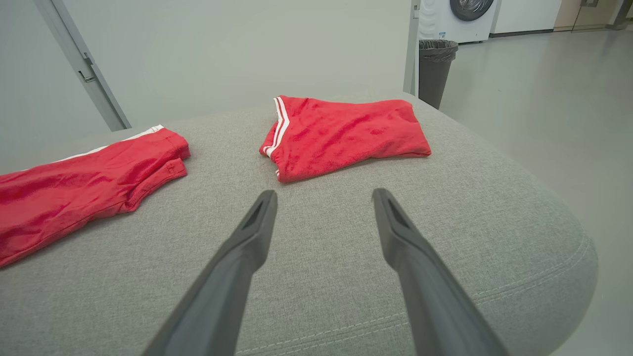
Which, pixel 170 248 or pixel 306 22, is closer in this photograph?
pixel 170 248

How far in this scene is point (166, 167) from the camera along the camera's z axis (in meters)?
0.289

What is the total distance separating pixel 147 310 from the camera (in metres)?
0.198

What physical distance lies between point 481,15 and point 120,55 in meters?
2.986

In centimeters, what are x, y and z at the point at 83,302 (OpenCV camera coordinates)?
(-20.4, 11.1, 20.3)

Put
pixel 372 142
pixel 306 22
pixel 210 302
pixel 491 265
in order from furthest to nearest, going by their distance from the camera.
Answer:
pixel 306 22, pixel 372 142, pixel 491 265, pixel 210 302

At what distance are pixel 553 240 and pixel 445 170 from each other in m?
0.116

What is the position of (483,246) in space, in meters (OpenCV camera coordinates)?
(0.149, 0.063, 0.214)

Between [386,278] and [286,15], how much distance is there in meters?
0.694

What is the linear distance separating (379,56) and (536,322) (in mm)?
746

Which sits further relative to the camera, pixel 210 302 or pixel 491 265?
pixel 491 265

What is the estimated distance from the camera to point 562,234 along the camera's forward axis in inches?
8.71

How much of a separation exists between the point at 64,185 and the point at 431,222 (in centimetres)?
41.2

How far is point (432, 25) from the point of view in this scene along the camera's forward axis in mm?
2329

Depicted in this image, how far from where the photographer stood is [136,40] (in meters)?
0.630

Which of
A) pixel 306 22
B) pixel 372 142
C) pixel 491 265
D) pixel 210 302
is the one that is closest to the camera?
pixel 210 302

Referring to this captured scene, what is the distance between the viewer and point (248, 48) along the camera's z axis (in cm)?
68.4

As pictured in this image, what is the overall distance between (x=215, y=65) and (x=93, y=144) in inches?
15.62

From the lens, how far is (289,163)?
0.276m

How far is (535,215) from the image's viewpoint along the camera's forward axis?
23.5cm

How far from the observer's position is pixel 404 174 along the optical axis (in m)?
0.279

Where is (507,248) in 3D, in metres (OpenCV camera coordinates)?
(0.169, 0.065, 0.213)

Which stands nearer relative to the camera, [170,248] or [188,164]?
[170,248]
